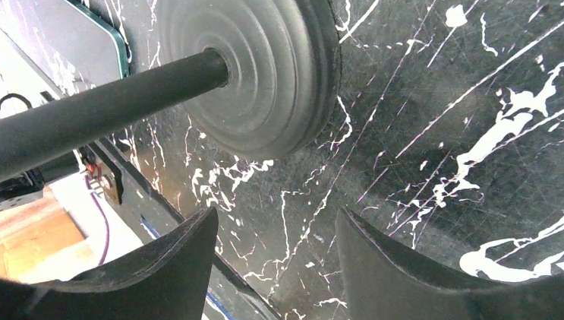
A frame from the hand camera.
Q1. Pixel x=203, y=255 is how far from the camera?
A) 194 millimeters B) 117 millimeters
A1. B

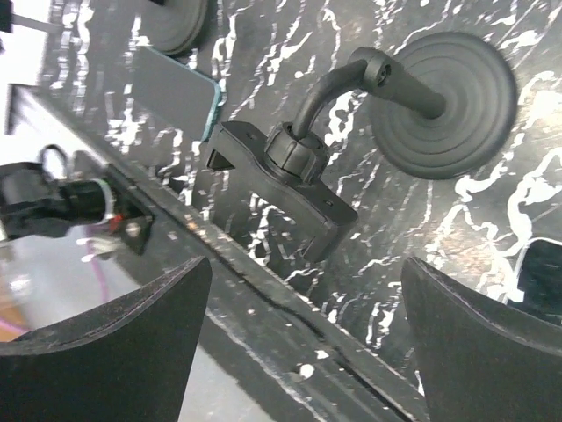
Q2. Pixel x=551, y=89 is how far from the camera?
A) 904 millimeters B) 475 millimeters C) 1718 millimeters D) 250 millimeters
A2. D

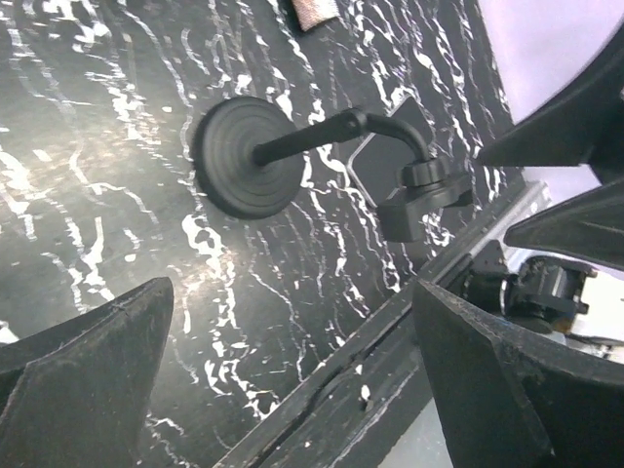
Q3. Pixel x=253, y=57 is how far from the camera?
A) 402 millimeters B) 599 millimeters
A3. A

